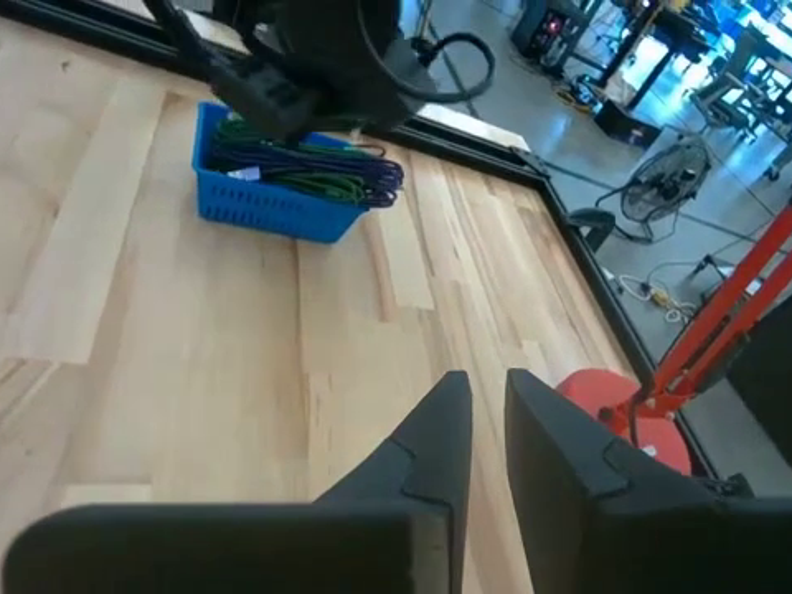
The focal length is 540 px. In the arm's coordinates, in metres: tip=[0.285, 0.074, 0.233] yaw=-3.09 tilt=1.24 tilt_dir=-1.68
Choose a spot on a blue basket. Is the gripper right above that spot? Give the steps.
Blue basket: at (266, 207)
Spot straight below the gripper: below the image
Gap right in the image ≈ -0.079 m
Gap up in the image ≈ 0.325 m
Image right, in the arm's axes = (cos(yaw), sin(yaw)) = (cos(-3.09), sin(-3.09)) = (-0.999, -0.052)
Image up, in the arm's axes = (-sin(yaw), cos(yaw)) = (0.052, -0.999)
Move = gap right × image right + gap up × image up = -0.079 × (-0.999, -0.052) + 0.325 × (0.052, -0.999) = (0.096, -0.321) m
Goal = tip + move = (0.285, 0.074) + (0.096, -0.321) = (0.381, -0.247) m
Distance to move = √(0.096² + (-0.321)²) = 0.335 m
Lined up (within 0.02 m)? 0.335 ≥ 0.02, so no
